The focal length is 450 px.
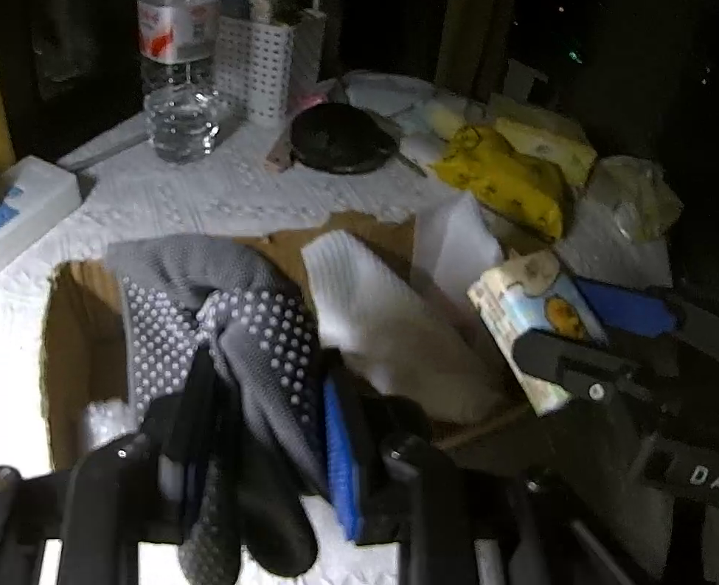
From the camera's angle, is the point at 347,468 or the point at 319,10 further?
the point at 319,10

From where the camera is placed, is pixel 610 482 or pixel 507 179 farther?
pixel 507 179

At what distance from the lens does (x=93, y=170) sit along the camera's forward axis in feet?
1.13

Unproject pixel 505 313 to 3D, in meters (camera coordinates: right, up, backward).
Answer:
(0.060, -0.009, -0.177)

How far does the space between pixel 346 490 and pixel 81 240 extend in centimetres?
30.2

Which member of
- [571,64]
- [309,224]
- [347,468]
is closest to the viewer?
[347,468]

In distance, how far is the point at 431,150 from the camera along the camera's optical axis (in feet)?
1.46

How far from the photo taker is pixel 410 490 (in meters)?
0.08

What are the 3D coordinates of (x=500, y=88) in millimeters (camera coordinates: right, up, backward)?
(375, 491, -1018)

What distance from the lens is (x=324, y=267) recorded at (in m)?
0.25

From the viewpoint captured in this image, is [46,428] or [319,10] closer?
[46,428]

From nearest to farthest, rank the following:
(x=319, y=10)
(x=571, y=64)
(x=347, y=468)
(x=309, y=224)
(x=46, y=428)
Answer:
1. (x=347, y=468)
2. (x=46, y=428)
3. (x=309, y=224)
4. (x=319, y=10)
5. (x=571, y=64)

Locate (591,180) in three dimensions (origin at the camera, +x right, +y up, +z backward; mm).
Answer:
(282, 122, -477)

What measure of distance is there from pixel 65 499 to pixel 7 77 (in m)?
0.39

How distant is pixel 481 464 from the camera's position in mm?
251

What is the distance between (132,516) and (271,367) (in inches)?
1.82

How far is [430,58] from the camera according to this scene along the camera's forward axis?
2.592 feet

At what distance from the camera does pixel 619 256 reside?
431mm

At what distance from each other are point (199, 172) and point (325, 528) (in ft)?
1.01

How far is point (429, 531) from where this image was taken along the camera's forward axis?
0.209 ft

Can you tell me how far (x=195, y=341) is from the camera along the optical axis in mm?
107

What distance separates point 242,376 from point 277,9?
1.309 ft

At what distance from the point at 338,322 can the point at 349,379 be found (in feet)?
0.51
